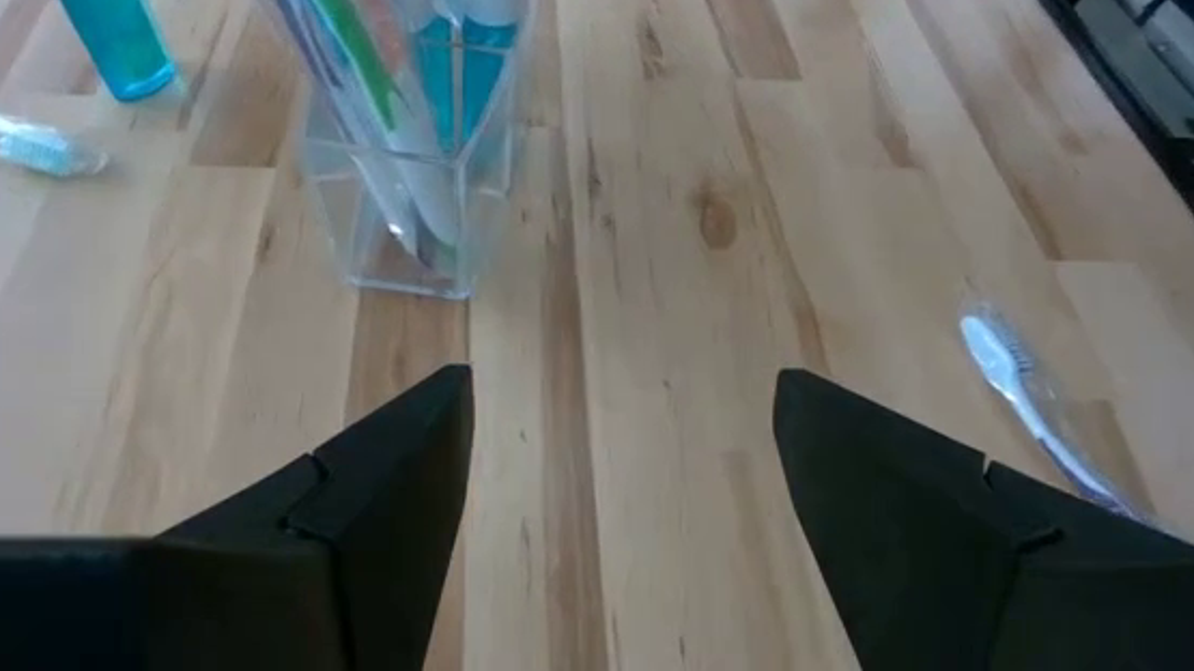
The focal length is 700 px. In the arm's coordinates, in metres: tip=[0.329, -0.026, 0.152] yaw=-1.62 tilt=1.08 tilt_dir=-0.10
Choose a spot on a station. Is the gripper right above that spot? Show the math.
Station: at (620, 381)
Where the gripper would land: (560, 650)
Gap right in the image ≈ 0.021 m
Gap up in the image ≈ 0.092 m
Image right, in the arm's axes = (cos(yaw), sin(yaw)) = (cos(-1.62), sin(-1.62)) = (-0.049, -0.999)
Image up, in the arm's axes = (-sin(yaw), cos(yaw)) = (0.999, -0.049)
Move = gap right × image right + gap up × image up = 0.021 × (-0.049, -0.999) + 0.092 × (0.999, -0.049) = (0.091, -0.025) m
Goal = tip + move = (0.329, -0.026) + (0.091, -0.025) = (0.420, -0.051) m
Distance to move = √(0.091² + (-0.025)²) = 0.094 m
Lined up (within 0.02 m)? 0.094 ≥ 0.02, so no
